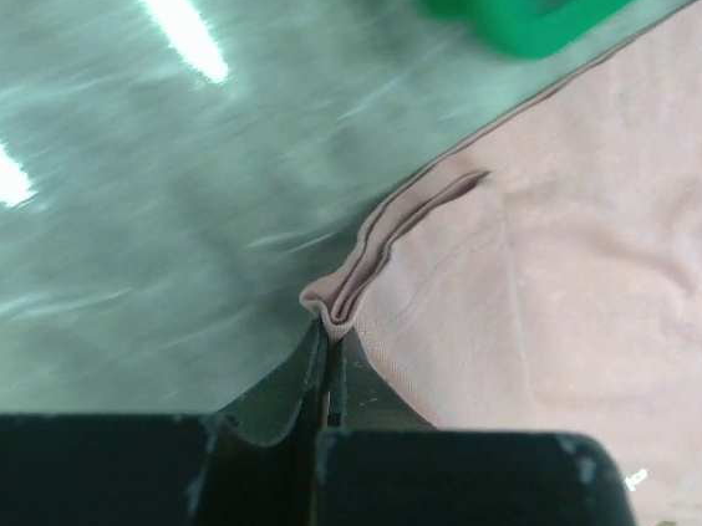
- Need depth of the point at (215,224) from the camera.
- 182 millimetres or so.
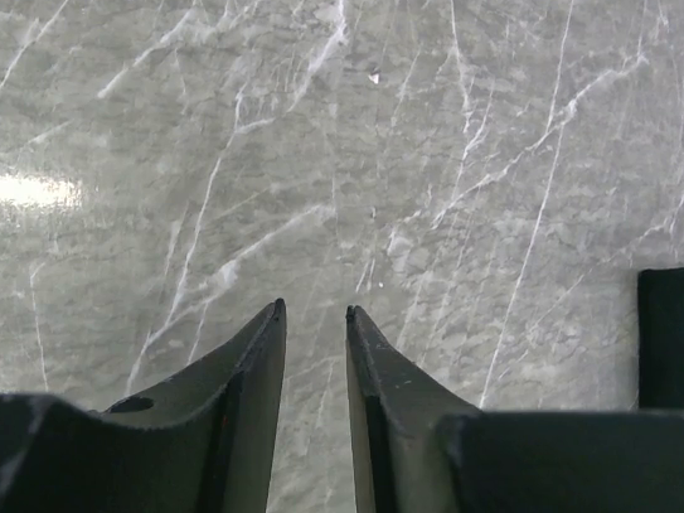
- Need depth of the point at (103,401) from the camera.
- 289 millimetres or so.
